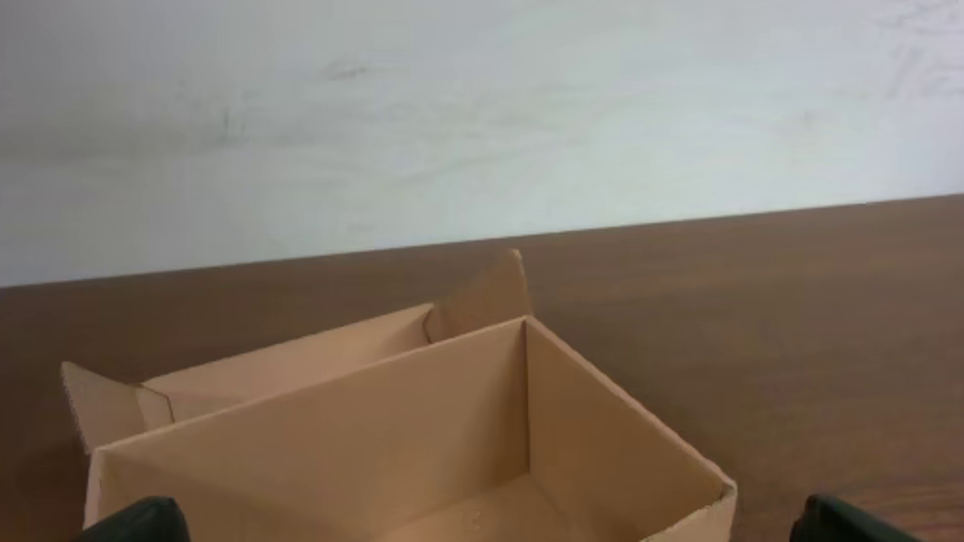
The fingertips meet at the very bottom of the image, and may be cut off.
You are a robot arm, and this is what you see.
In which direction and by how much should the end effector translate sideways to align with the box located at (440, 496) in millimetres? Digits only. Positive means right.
-31

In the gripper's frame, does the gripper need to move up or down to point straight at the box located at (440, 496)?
down

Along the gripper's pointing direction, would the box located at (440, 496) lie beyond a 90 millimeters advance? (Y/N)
Y

